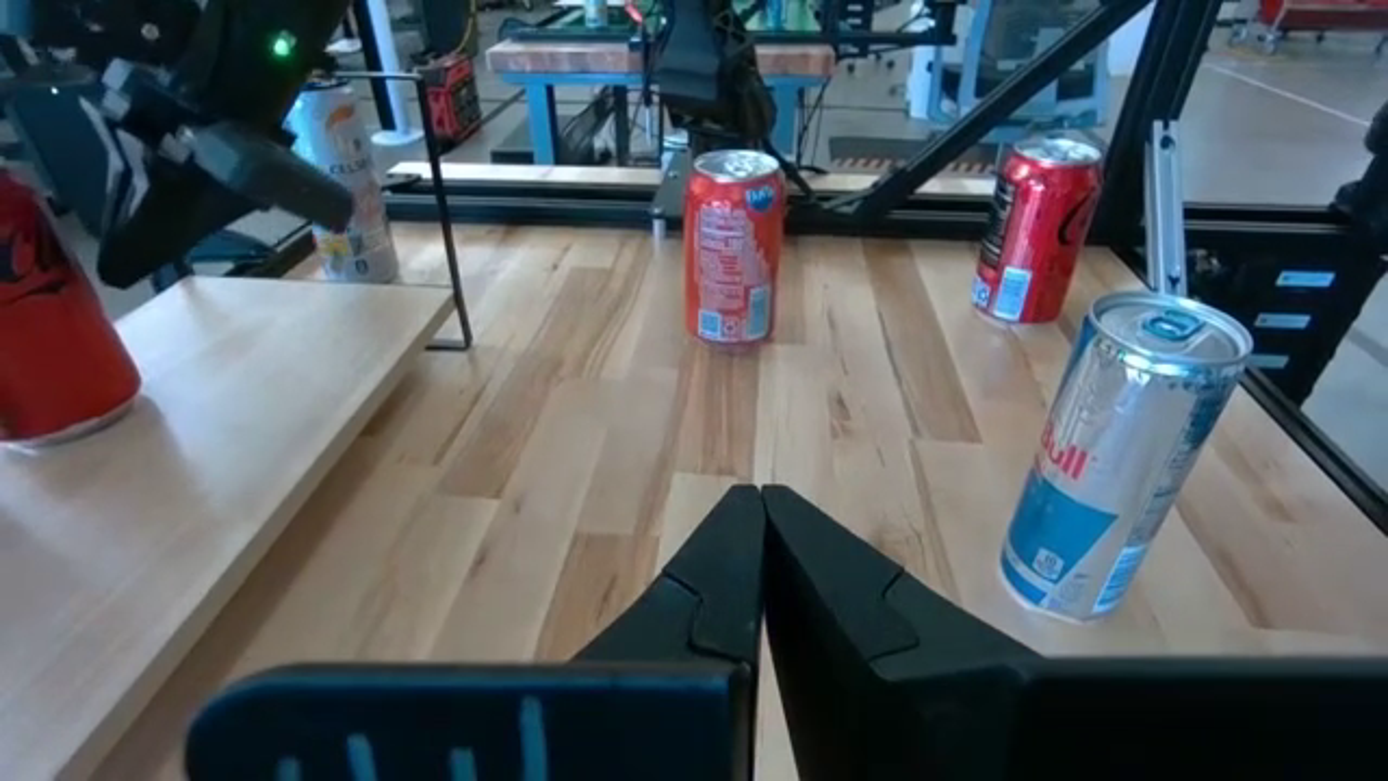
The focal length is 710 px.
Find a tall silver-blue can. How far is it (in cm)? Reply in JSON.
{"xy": [1122, 454], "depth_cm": 25.8}
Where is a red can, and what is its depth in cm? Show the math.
Pixel: (736, 244)
Endpoints: (735, 150), (735, 341)
Span in pixels = 341 - 150 = 191 px
Actual span: about 12.5 cm
Distance from the camera = focal length * actual span / span in pixels = 710 * 12.5 / 191 = 46.5 cm
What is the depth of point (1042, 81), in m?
0.577
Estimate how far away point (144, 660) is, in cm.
24.2
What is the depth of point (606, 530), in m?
0.354
